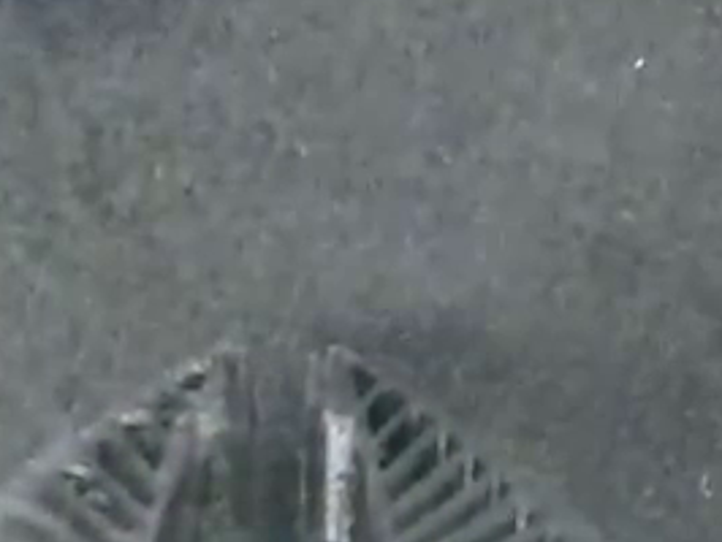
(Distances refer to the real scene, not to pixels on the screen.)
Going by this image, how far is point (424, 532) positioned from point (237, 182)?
6.5cm

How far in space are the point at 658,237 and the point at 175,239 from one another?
0.061m

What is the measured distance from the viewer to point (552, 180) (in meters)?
0.156

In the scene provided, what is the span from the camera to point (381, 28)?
6.22 inches

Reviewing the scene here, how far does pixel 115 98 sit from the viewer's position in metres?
0.157

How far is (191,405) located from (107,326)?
38mm

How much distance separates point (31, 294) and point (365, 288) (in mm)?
42

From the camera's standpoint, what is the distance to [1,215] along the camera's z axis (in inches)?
6.15

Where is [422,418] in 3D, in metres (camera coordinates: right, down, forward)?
(0.006, 0.014, 0.121)

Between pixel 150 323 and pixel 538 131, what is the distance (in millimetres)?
55

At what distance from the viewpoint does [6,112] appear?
15.7 centimetres

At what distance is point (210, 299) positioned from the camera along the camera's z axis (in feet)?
0.512

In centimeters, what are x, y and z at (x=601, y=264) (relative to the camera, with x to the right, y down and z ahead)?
(3.0, -0.1, 15.6)

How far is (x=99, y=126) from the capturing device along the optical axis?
15.7cm

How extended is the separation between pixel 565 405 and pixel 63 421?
2.48 inches

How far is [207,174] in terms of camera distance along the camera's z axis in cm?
15.7

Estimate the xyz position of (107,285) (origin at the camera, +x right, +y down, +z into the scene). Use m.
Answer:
(-0.032, 0.002, 0.156)

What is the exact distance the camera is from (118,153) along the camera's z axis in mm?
157
